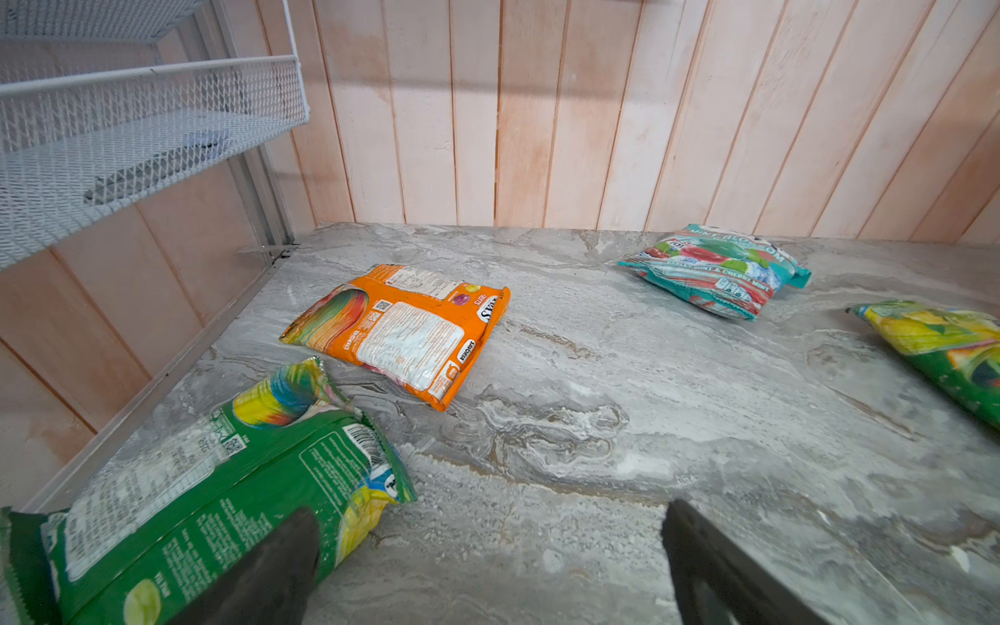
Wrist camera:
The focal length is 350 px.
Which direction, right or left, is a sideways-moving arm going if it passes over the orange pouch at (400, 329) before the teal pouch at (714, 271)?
right
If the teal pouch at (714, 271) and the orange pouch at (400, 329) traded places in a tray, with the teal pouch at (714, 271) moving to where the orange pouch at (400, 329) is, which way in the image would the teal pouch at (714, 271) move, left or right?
left
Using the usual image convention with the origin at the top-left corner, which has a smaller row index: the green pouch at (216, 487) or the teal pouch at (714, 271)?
the teal pouch
